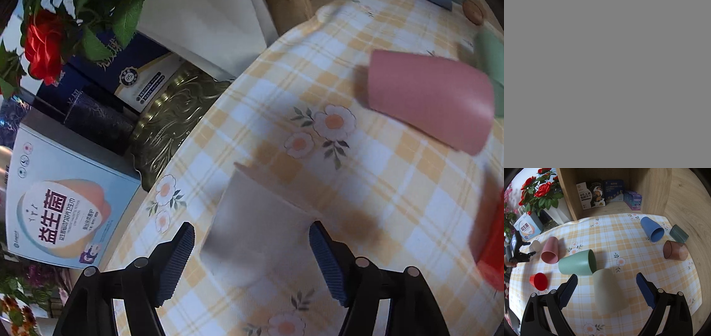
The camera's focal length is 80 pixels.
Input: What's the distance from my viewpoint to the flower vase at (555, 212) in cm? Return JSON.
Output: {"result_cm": 31.1}
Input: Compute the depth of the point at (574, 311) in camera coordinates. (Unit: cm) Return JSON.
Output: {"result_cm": 17.6}
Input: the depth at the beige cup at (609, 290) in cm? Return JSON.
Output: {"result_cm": 15.0}
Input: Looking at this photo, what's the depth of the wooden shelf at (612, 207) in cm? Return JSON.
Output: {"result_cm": 50.9}
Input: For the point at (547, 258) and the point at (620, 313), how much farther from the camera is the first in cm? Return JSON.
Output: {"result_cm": 9.3}
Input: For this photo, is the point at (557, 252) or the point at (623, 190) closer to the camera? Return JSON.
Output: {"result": "point at (557, 252)"}
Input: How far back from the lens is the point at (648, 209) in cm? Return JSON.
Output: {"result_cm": 37.4}
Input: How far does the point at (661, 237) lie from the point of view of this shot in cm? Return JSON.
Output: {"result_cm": 26.5}
